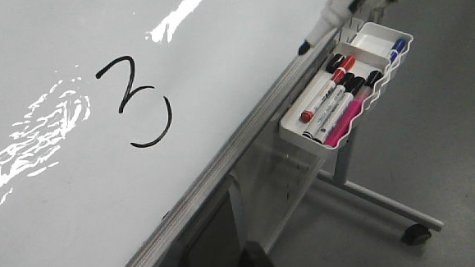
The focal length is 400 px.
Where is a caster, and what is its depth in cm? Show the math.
Location: (417, 235)
Opposite edges: (407, 244), (425, 226)
Apparent size = sqrt((425 - 407)^2 + (244 - 226)^2) = 25 px
Real size ≈ 7.1 cm
Distance from the camera = focal length * real size / apparent size = 400 * 7.1 / 25 = 113.6 cm
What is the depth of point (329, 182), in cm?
125.0
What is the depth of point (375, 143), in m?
1.352
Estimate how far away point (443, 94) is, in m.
1.437
